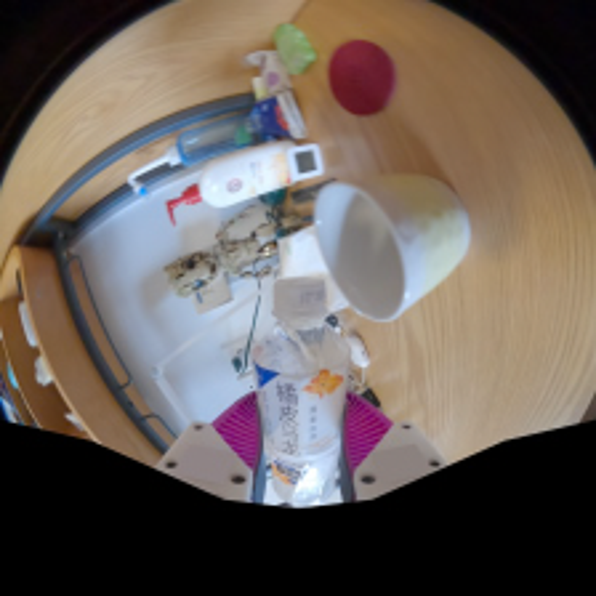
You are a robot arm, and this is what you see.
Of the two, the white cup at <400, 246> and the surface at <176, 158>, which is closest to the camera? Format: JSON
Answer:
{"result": "white cup at <400, 246>"}
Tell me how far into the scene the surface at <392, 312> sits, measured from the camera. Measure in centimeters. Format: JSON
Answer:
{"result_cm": 12.7}
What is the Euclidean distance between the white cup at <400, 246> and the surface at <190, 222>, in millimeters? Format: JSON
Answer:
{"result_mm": 488}
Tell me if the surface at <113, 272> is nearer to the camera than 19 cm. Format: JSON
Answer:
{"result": false}
